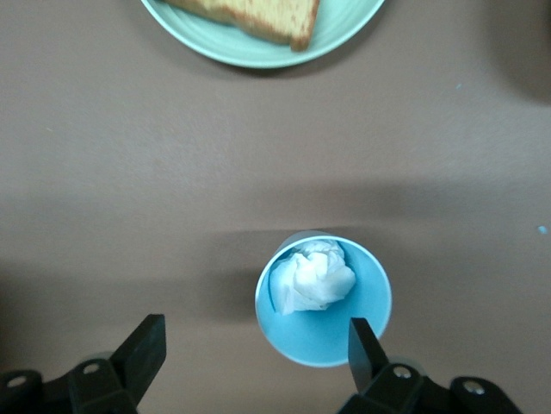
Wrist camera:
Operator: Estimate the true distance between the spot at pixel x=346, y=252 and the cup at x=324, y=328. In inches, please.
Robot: 2.2
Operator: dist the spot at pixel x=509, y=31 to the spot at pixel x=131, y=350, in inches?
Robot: 12.9
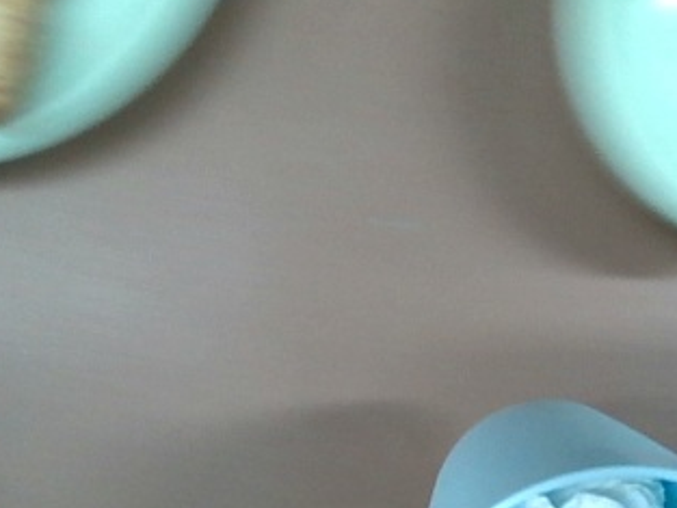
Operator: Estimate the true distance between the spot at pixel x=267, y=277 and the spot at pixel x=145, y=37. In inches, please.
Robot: 3.2
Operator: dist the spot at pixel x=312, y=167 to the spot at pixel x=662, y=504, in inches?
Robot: 6.1
